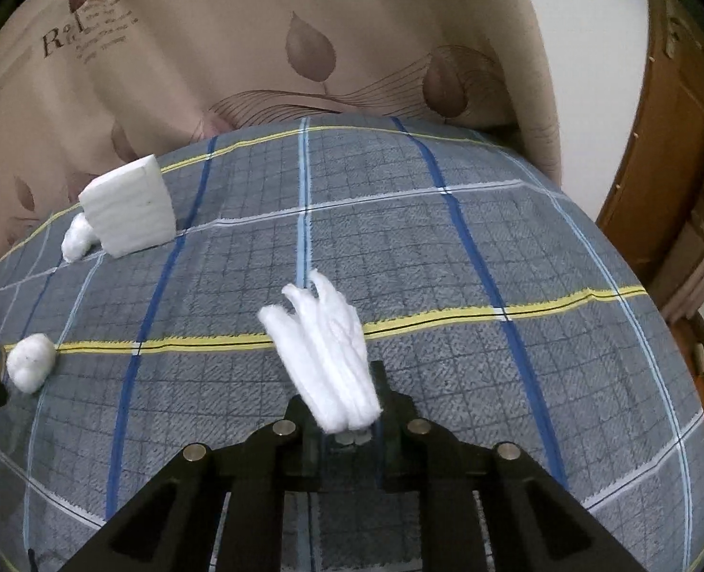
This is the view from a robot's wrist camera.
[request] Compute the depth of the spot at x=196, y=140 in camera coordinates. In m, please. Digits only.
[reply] 0.289
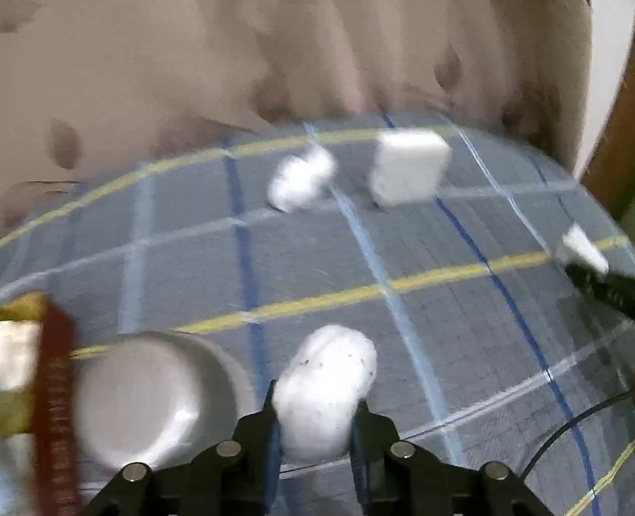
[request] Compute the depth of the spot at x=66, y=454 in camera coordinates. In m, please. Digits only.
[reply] 0.127
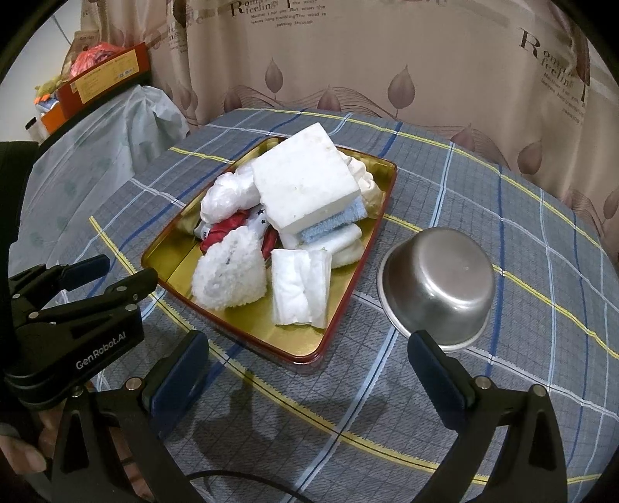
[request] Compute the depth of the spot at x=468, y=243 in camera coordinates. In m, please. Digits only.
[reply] 0.182
